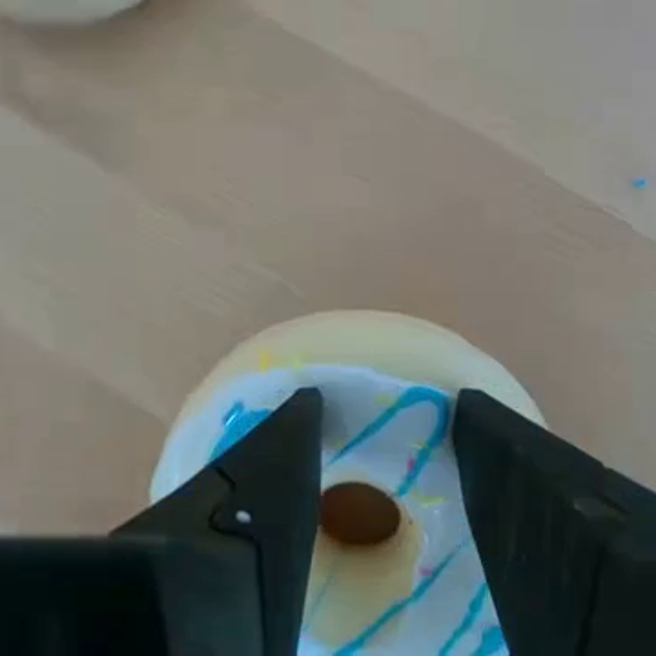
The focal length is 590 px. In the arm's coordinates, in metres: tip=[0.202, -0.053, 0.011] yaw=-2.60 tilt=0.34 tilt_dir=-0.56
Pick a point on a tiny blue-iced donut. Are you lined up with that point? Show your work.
Tiny blue-iced donut: pixel (399, 594)
Where the gripper would land: (399, 422)
Offset right in the image ≈ 0.000 m
Offset up in the image ≈ -0.039 m
Image right, in the arm's axes = (cos(yaw), sin(yaw)) = (cos(-2.60), sin(-2.60)) = (-0.857, -0.516)
Image up, in the arm's axes = (-sin(yaw), cos(yaw)) = (0.516, -0.857)
Move = offset right × image right + offset up × image up = 0.000 × (-0.857, -0.516) + (-0.039) × (0.516, -0.857) = (-0.020, 0.033) m
New position = tip + move = (0.202, -0.053) + (-0.020, 0.033) = (0.182, -0.020) m
Length of the move = √((-0.020)² + 0.033²) = 0.039 m
Lined up (within 0.02 m)? 0.039 ≥ 0.02, so no
